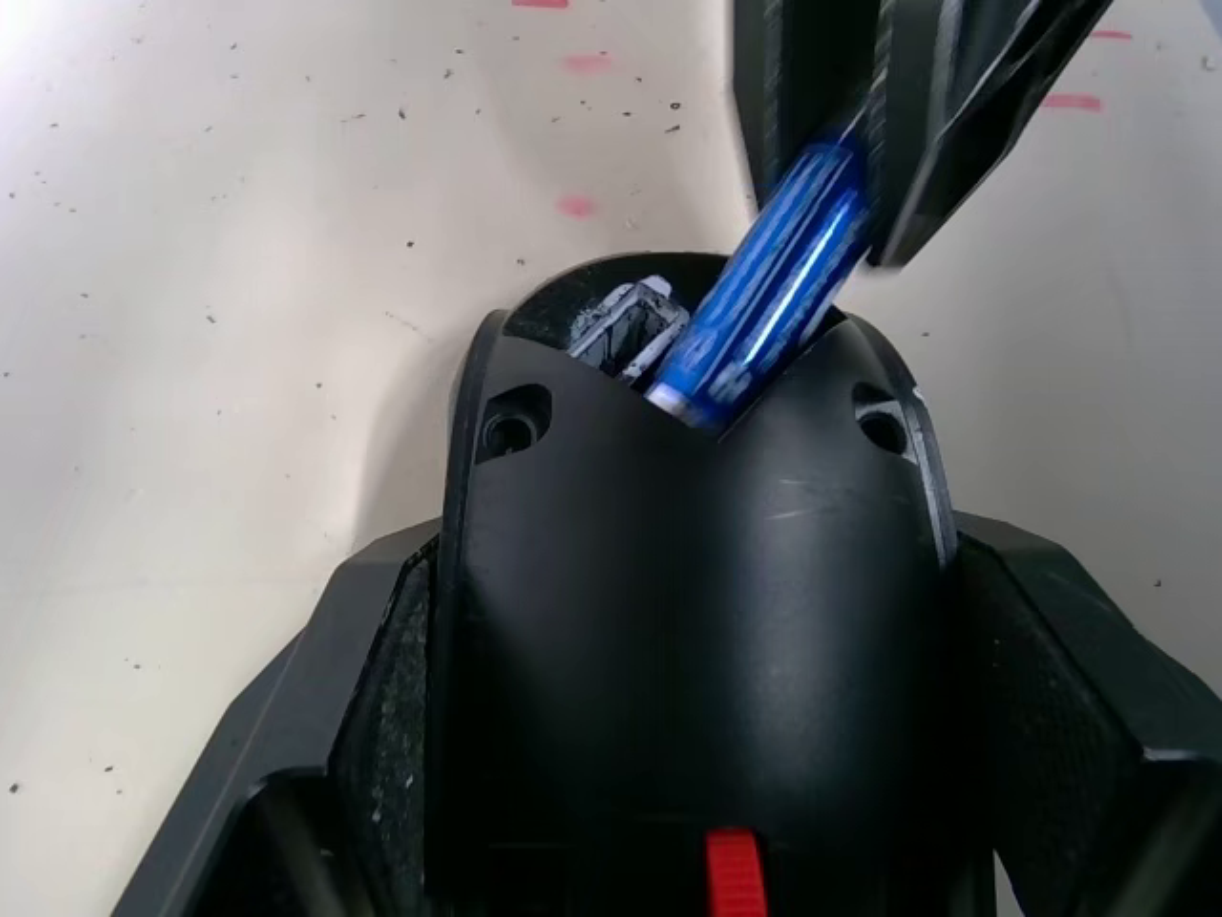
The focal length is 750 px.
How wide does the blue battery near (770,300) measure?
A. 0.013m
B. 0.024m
A
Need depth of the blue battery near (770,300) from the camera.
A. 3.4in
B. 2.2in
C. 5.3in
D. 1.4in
A
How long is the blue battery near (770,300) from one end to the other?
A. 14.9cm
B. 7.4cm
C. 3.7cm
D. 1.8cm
C
